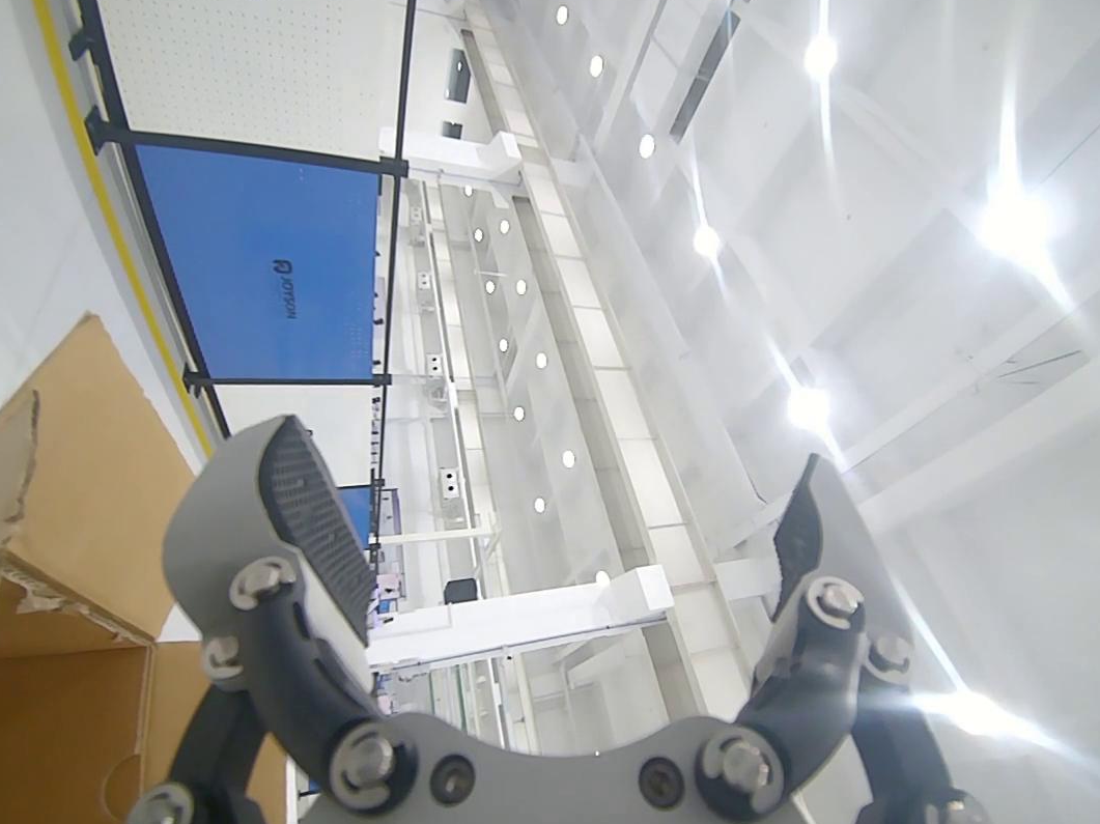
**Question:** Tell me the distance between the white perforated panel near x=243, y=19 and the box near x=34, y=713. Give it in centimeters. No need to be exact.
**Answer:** 214cm

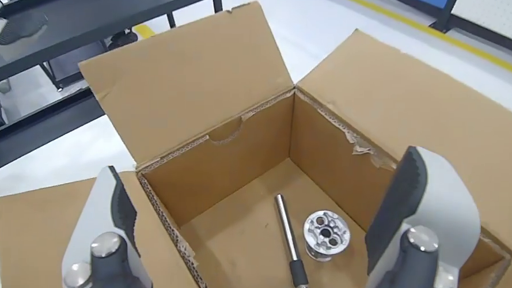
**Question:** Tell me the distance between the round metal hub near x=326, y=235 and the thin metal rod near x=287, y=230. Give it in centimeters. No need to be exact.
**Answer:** 6cm

